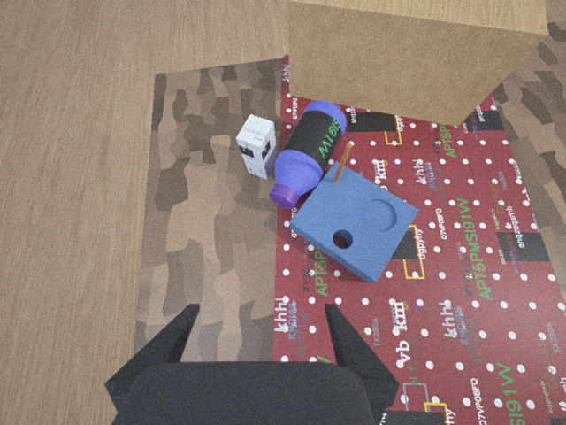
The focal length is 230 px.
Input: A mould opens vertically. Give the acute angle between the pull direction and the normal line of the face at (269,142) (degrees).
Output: 90 degrees
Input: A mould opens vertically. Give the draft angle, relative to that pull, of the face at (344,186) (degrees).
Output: 90 degrees
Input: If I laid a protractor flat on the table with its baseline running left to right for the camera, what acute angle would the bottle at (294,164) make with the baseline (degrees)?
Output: 64 degrees
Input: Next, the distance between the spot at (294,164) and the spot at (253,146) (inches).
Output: 1.7 inches
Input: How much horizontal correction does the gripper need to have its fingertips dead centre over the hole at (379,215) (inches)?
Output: 5.3 inches
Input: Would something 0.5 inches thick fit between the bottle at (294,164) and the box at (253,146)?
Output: no
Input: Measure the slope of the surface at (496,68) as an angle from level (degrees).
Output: 90 degrees
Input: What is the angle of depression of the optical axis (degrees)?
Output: 71 degrees
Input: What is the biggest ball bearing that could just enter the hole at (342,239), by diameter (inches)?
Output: 0.8 inches
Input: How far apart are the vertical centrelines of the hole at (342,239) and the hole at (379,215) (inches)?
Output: 1.8 inches
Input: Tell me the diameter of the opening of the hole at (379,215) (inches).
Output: 1.4 inches
